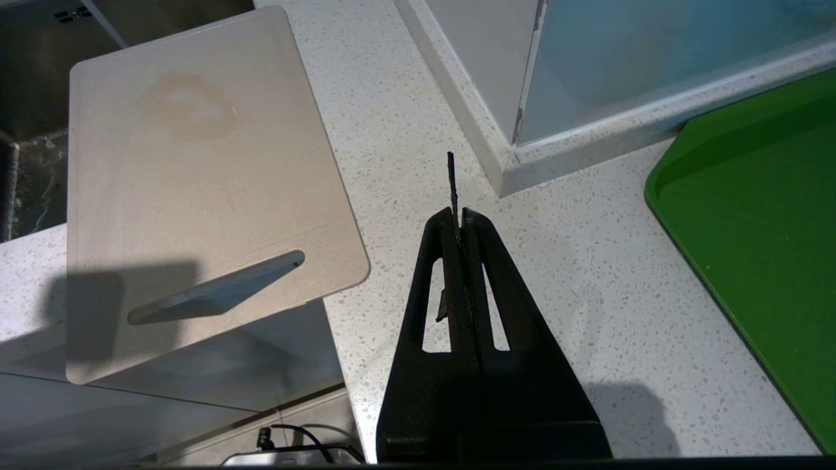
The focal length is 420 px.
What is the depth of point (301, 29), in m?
0.50
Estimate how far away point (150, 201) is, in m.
0.39
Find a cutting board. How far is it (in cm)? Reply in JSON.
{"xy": [213, 235], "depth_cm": 37.3}
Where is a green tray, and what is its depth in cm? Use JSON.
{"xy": [741, 181], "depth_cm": 37.1}
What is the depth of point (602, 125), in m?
0.36
